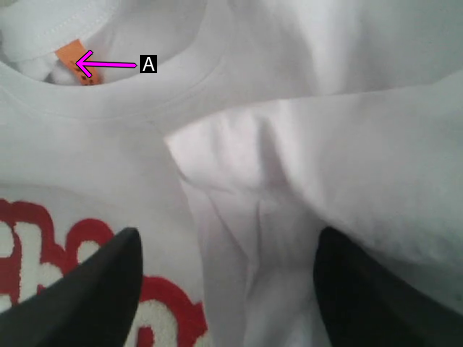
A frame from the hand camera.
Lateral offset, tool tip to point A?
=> 0.078 m to the left
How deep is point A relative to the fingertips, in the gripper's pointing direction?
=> 0.093 m
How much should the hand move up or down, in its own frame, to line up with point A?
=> 0.053 m up
